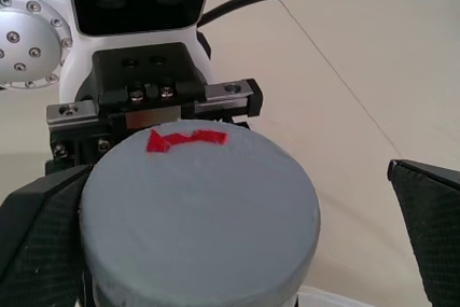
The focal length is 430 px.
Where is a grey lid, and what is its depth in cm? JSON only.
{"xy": [200, 231], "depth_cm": 7.6}
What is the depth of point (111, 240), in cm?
7.4
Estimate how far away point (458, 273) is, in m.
0.07
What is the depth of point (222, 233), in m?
0.08
